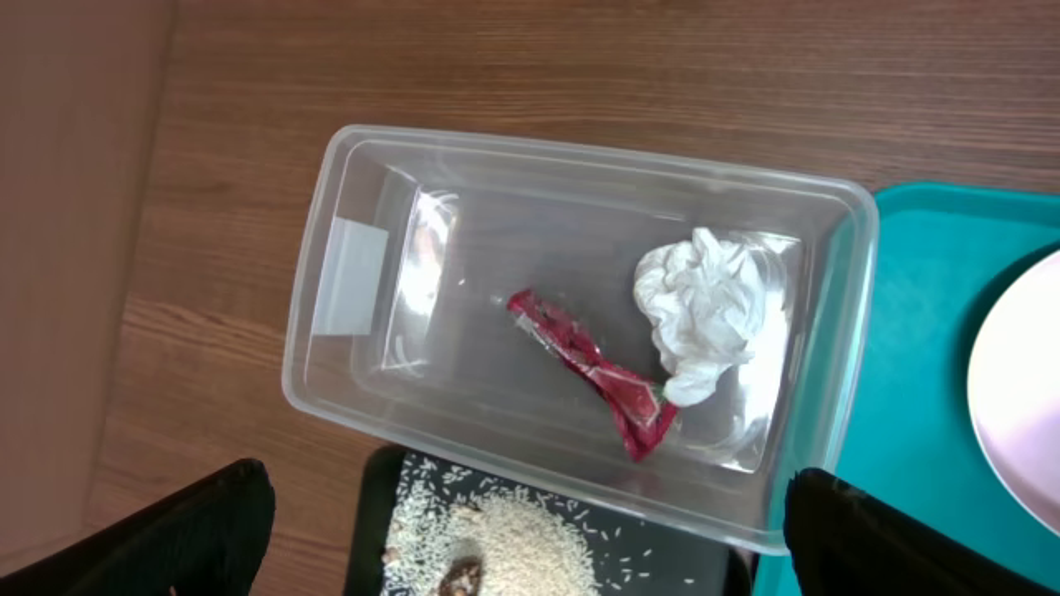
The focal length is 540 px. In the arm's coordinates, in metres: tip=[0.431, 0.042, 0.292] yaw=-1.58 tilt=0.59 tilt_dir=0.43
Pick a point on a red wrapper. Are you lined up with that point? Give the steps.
Red wrapper: pixel (631, 394)
Going straight down, the gripper lands at: (642, 380)
Gap right in the picture ≈ -0.006 m
Gap up in the picture ≈ -0.010 m
Picture right, in the arm's axes = (cos(yaw), sin(yaw)) = (cos(-1.58), sin(-1.58)) = (-0.009, -1.000)
Picture up, in the arm's axes = (-sin(yaw), cos(yaw)) = (1.000, -0.009)
Move = gap right × picture right + gap up × picture up = -0.006 × (-0.009, -1.000) + (-0.010) × (1.000, -0.009) = (-0.010, 0.006) m
New position = tip + move = (0.431, 0.042) + (-0.010, 0.006) = (0.421, 0.048) m
Length of the move = √((-0.010)² + 0.006²) = 0.012 m
Lined up (within 0.02 m)? 0.012 < 0.02, so yes
